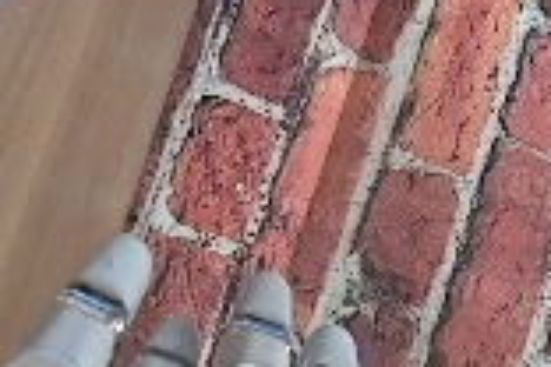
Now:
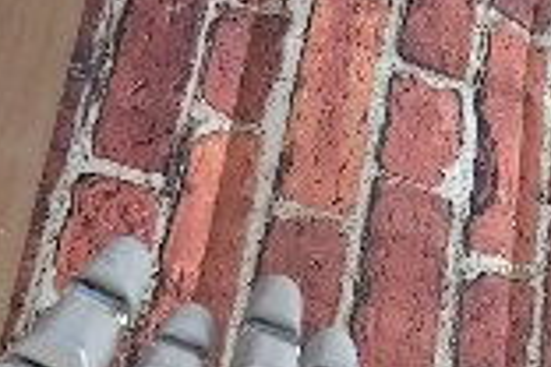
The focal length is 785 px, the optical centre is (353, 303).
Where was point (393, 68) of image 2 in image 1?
[533, 23]
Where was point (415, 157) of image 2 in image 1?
[540, 121]
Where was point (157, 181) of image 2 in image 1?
[277, 112]
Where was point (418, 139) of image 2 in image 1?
[547, 103]
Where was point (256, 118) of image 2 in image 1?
[383, 58]
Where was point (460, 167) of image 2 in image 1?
out of view
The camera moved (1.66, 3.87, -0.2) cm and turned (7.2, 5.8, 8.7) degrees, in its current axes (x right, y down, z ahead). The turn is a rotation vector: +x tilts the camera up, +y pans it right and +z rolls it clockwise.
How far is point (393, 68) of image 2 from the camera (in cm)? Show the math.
Match in image 1: (533, 23)
Lens distortion: small, but non-square pixels can throw off triangulation
Depth by eye: about 60.7 cm
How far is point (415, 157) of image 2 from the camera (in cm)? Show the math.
Match in image 1: (540, 121)
Lens distortion: small, but non-square pixels can throw off triangulation
Depth by eye: about 59.1 cm
